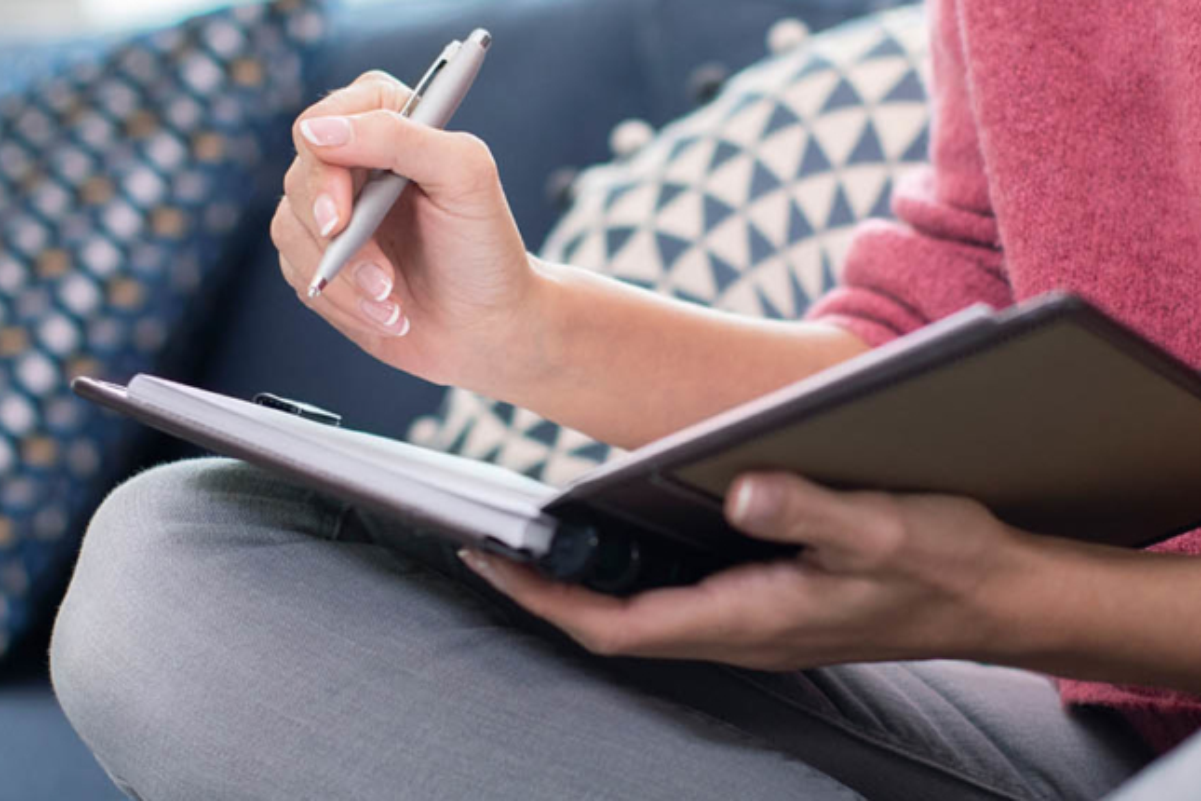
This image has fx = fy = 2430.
- the pen at (395, 185) z-depth (cm): 82.0
- the open notebook at (836, 427) observed depth (cm): 62.7
